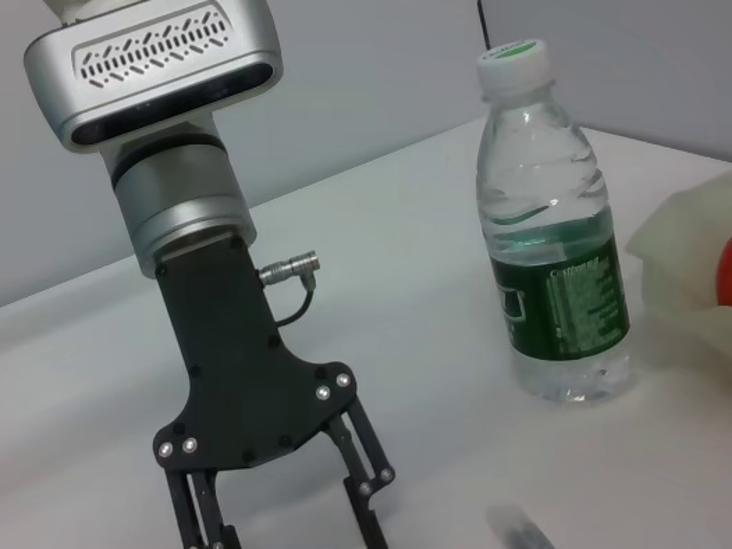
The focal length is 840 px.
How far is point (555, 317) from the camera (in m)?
0.40
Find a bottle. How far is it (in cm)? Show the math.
Position in the image: (551, 274)
Edges: (511, 43), (582, 400)
Apparent size = √((582 - 511)² + (400 - 43)²) = 364 px
Physical size ≈ 17.9 cm
Depth = focal length × physical size / apparent size = 840 × 17.9 / 364 = 41.3 cm
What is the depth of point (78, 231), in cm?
83.8
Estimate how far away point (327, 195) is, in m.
0.83
